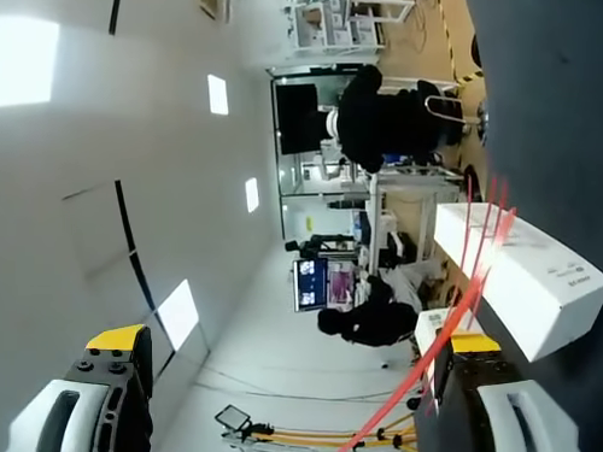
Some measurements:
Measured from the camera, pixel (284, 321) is 3.57 metres away.
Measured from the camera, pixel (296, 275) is 2.56 metres away.
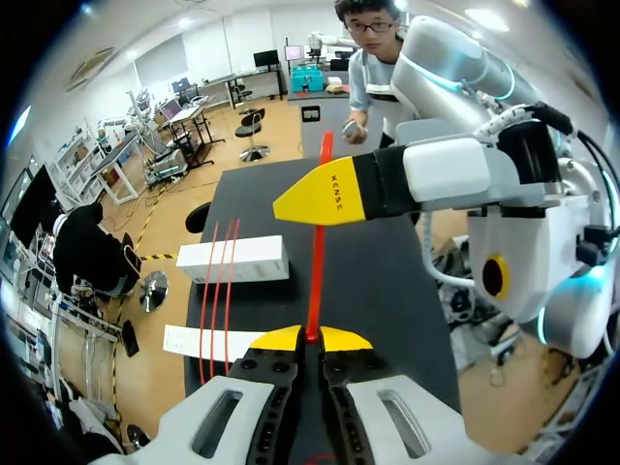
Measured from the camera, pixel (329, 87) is 1.40 metres away.
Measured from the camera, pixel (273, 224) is 0.63 metres away.
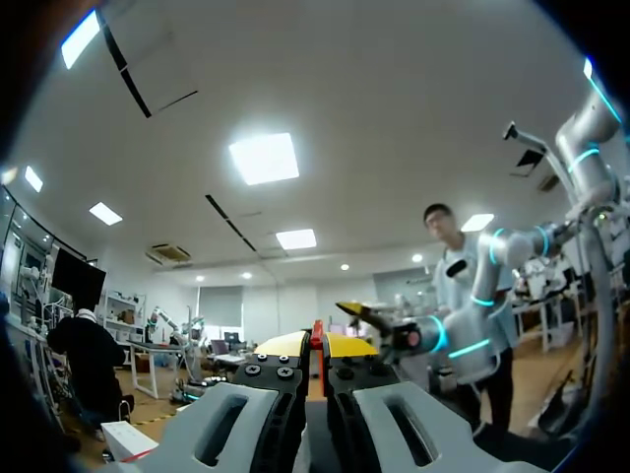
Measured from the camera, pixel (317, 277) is 5.15 metres away.
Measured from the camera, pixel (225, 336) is 4.82 metres away.
